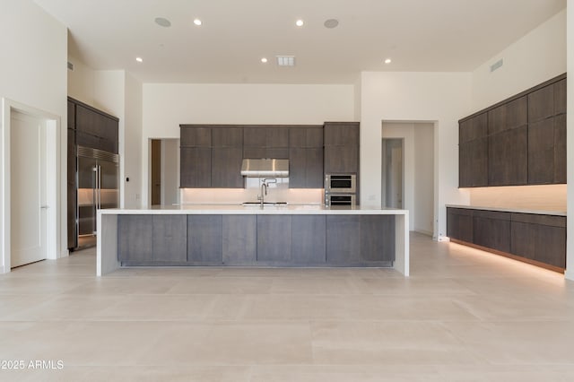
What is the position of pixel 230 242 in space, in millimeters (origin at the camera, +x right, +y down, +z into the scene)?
(-777, 704, 4121)

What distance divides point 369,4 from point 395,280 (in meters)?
3.82

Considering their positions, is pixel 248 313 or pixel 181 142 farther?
pixel 181 142

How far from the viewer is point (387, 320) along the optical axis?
8.07 feet

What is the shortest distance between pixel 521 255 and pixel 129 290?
540 centimetres

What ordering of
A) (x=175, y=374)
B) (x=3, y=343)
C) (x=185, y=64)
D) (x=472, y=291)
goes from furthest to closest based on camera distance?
(x=185, y=64) > (x=472, y=291) > (x=3, y=343) > (x=175, y=374)

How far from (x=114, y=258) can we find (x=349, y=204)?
469 cm

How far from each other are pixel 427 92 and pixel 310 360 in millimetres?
6646

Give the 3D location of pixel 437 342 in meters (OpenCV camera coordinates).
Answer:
(1.04, 1.05, 2.09)

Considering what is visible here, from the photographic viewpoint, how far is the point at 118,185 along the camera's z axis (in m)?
6.64

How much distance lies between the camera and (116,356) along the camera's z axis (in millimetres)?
1908

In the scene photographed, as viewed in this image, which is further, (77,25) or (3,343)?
(77,25)

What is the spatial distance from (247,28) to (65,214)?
4326 millimetres

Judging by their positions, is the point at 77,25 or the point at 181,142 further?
the point at 181,142

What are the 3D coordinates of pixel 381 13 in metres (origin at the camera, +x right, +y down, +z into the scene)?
(1.43, -2.68, 4.55)

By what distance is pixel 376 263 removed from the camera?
13.8 ft

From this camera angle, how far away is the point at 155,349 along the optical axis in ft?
6.53

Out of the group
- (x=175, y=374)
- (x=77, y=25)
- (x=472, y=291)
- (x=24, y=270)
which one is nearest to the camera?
(x=175, y=374)

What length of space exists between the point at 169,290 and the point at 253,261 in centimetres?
121

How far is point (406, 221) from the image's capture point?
12.3ft

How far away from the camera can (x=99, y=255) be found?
3.80 m

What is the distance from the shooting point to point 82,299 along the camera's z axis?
2.94m

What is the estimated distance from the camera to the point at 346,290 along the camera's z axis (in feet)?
10.5
